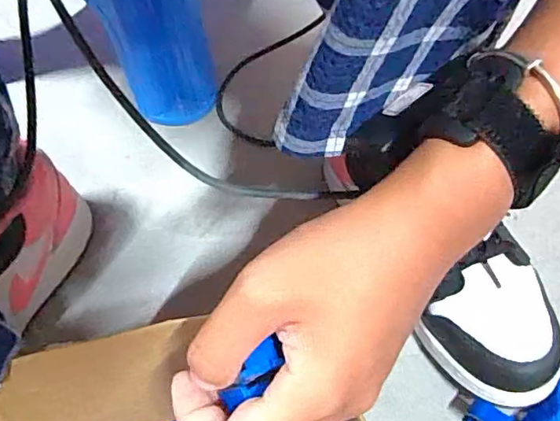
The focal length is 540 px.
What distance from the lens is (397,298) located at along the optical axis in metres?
0.19

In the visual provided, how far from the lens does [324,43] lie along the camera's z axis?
21.0 centimetres

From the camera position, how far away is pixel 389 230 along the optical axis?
7.40 inches

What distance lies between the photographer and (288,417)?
0.597ft

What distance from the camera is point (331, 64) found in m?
0.21

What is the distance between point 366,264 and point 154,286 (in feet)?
0.83

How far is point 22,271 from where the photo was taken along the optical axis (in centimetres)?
35.6

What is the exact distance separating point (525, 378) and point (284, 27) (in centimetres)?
50.3

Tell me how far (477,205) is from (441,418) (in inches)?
8.05

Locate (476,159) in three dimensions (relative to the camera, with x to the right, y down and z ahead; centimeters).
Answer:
(7.0, -1.8, 18.6)

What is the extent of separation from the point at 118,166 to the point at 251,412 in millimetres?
336

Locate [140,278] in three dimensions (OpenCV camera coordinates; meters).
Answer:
(-0.099, 0.052, 0.412)

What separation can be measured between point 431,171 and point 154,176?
0.33 meters

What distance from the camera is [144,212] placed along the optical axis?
1.493 ft

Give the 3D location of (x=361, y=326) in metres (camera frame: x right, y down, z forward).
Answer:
(0.030, 0.042, 0.187)

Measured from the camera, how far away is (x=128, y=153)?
1.628 ft

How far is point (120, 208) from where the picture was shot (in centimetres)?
45.8

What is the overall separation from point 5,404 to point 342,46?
0.22 meters
